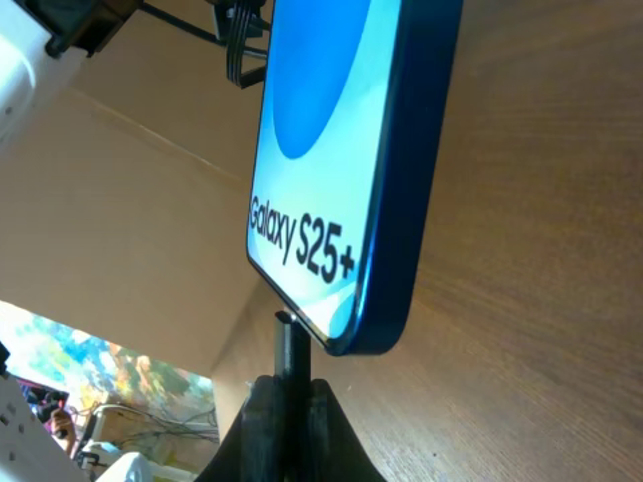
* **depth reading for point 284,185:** 90 mm.
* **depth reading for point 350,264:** 58 mm.
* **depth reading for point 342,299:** 59 mm.
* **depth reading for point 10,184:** 691 mm.
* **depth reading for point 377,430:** 395 mm.
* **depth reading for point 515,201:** 380 mm.
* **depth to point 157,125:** 737 mm.
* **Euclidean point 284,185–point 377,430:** 360 mm.
